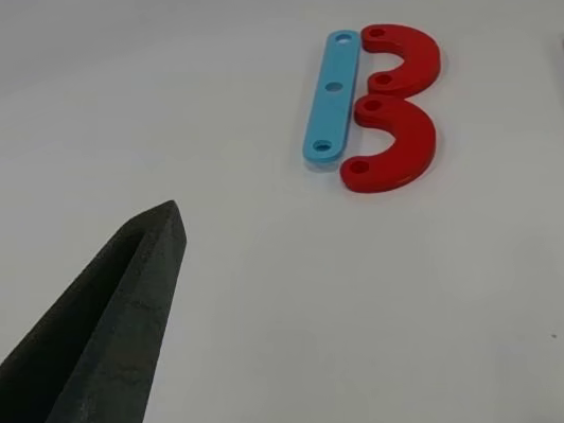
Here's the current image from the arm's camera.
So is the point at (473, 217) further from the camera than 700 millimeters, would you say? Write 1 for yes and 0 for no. 0
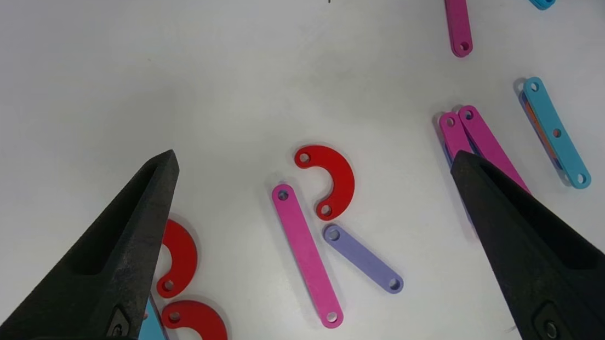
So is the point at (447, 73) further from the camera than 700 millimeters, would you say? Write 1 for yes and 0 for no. 0
